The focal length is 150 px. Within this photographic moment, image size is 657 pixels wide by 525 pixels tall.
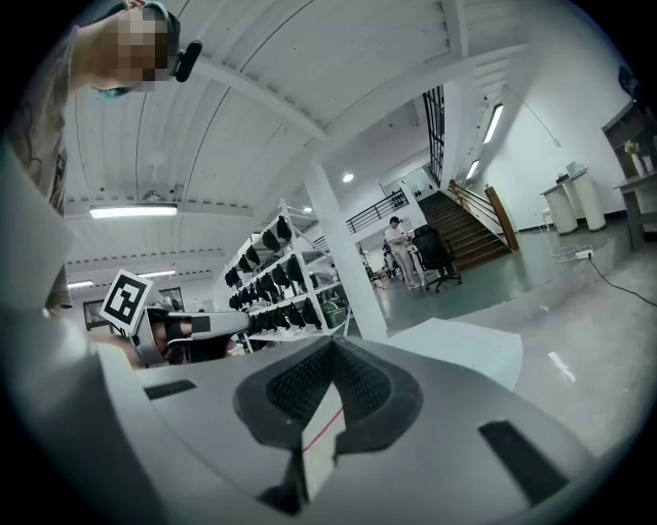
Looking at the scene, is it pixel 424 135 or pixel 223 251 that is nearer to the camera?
pixel 223 251

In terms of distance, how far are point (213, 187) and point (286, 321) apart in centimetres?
220.4

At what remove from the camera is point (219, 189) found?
196.3cm

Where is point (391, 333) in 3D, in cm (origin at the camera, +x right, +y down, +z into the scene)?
(69.8, 84.6, 166.0)

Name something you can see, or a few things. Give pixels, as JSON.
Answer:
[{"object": "tablecloth", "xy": [467, 349]}]

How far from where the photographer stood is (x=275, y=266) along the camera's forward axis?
1.60 m

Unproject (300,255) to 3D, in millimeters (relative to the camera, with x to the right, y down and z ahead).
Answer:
(-287, -51, 1397)

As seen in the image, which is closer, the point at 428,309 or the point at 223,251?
the point at 428,309

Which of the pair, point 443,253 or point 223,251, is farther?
point 223,251

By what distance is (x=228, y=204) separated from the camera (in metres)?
2.38

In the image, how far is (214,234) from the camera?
2.98 m

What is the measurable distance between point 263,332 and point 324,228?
1795 millimetres

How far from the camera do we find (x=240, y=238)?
328.6 centimetres

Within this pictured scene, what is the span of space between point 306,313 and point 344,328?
0.55 metres

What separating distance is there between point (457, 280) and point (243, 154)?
371.5 centimetres

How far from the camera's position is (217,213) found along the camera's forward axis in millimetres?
2227

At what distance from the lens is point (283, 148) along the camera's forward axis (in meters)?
1.78

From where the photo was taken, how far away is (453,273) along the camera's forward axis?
8.308ft
